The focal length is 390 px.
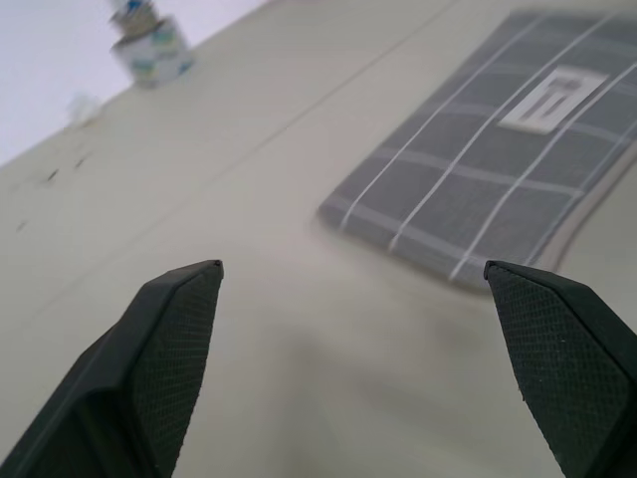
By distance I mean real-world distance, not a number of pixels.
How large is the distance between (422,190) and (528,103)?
0.08 meters

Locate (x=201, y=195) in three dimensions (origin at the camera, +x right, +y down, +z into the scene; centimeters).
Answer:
(-8.4, -3.3, 28.7)

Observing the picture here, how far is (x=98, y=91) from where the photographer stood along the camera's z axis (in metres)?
0.54

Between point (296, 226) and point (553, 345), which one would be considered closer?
point (553, 345)

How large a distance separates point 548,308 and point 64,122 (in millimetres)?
620

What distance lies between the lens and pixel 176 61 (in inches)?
20.14

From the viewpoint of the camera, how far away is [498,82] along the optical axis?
0.787ft

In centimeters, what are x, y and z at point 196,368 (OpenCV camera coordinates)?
(-2.5, 2.6, 8.0)

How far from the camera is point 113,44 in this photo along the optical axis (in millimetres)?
527

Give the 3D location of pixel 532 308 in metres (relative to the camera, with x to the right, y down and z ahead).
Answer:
(0.044, 0.014, 0.081)

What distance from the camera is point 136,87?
0.55 metres

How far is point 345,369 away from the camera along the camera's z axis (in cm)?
14.3

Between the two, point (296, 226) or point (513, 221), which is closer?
point (513, 221)

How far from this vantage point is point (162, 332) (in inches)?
2.57

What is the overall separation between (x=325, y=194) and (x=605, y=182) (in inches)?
5.27

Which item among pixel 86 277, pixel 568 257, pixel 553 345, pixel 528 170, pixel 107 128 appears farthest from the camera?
pixel 107 128

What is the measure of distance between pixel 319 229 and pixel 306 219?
0.56 inches

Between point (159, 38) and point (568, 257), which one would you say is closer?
point (568, 257)

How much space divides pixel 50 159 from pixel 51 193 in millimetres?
98

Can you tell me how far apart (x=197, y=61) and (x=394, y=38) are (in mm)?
301

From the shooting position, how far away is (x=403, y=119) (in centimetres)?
25.2

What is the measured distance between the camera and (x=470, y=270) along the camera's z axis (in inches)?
6.26

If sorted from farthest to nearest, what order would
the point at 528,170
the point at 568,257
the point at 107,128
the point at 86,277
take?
1. the point at 107,128
2. the point at 86,277
3. the point at 528,170
4. the point at 568,257
